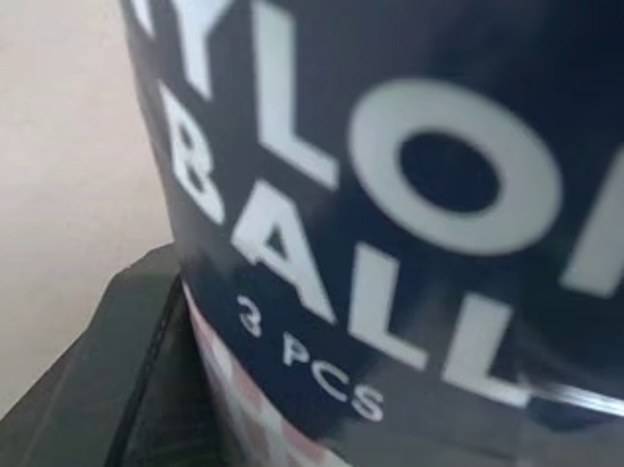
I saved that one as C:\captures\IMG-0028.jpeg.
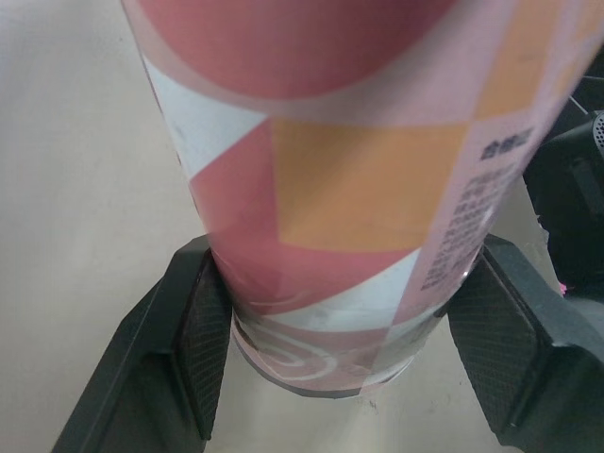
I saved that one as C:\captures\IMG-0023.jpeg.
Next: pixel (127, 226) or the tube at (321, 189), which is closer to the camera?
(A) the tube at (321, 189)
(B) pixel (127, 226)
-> A
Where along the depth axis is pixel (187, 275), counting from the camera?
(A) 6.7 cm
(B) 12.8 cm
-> A
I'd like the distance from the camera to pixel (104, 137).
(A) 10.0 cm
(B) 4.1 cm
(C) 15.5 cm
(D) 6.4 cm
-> C
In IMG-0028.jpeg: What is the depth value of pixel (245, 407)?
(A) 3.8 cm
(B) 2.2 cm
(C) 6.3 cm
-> C
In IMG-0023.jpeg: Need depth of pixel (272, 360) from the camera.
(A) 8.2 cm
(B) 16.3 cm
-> A
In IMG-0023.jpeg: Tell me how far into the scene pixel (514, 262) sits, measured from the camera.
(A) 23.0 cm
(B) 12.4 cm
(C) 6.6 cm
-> C
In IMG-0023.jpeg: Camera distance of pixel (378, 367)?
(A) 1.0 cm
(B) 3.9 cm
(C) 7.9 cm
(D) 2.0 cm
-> C
